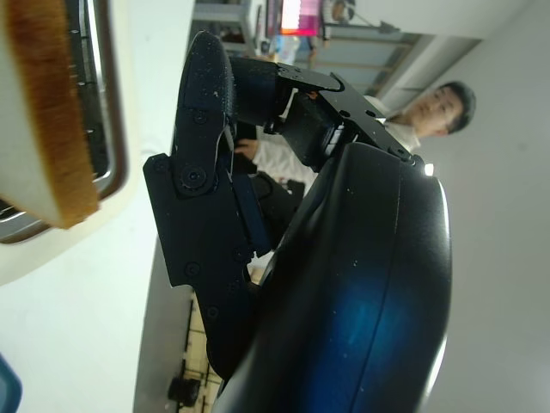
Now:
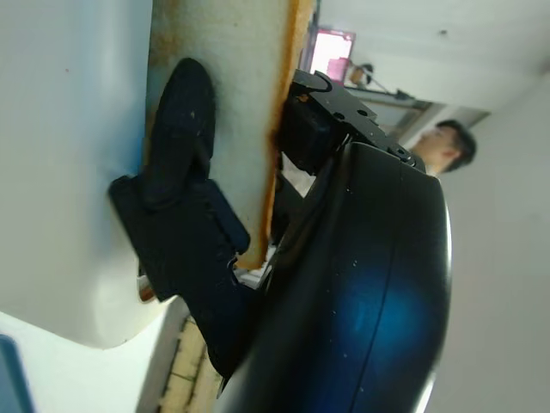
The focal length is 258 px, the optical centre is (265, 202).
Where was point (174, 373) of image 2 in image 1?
[192, 330]
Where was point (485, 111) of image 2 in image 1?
[477, 38]
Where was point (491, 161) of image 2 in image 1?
[482, 92]
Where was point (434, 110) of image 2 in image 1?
[423, 43]
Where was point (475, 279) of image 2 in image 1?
[467, 213]
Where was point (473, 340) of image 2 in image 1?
[466, 270]
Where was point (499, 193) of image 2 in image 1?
[491, 125]
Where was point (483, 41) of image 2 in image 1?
out of view
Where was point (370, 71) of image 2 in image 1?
[352, 4]
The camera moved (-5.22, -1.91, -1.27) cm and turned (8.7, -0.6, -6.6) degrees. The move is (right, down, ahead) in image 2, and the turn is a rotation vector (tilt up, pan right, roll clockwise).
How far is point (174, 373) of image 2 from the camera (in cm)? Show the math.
In image 1: (192, 330)
Lens distortion: small
Without the rotation = (192, 330) rotated by (-8.7, 0.6, 6.6) degrees = (171, 372)
Parallax in x = 171 - 174 = -3 px, too small to triangulate
Depth ~ 315.6 cm
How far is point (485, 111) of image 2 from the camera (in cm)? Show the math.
In image 1: (477, 38)
Lens distortion: too large to triangulate
Depth ~ 285.8 cm
